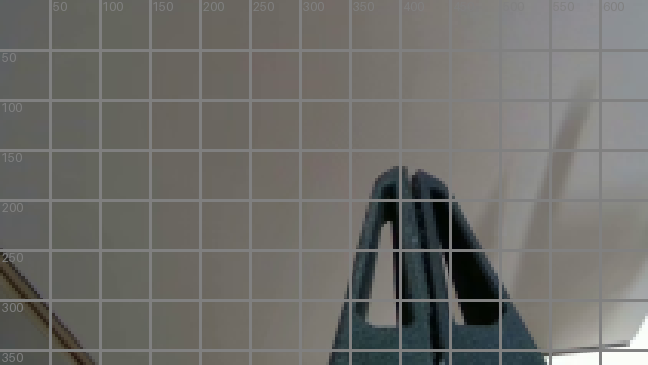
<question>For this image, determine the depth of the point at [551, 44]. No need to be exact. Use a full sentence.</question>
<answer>Along the camera's viewing axis, the point at [551, 44] is 18 inches out.</answer>
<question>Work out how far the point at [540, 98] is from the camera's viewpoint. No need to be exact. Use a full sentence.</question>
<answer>The camera is separated from the point at [540, 98] by 20 inches.</answer>
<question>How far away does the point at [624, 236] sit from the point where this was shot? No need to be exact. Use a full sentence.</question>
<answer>Along the camera's viewing axis, the point at [624, 236] is 25 inches out.</answer>
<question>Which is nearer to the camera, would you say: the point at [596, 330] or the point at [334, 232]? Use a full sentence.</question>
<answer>Of the point at [596, 330] and the point at [334, 232], the one in front from the camera's view is the point at [334, 232].</answer>
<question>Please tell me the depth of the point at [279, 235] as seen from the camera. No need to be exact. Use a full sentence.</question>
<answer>Along the camera's viewing axis, the point at [279, 235] is 24 inches out.</answer>
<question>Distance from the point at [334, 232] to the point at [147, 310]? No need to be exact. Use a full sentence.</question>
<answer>The 3D distance between the point at [147, 310] and the point at [334, 232] comes to 12 inches.</answer>
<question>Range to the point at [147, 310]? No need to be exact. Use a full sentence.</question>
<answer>The point at [147, 310] is at a depth of 27 inches.</answer>
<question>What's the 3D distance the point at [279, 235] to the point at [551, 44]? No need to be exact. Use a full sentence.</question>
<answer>The vector from the point at [279, 235] to the point at [551, 44] has a length of 15 inches.</answer>
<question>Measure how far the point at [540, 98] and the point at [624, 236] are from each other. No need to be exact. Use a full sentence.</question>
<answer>The direct distance between the point at [540, 98] and the point at [624, 236] works out to 11 inches.</answer>
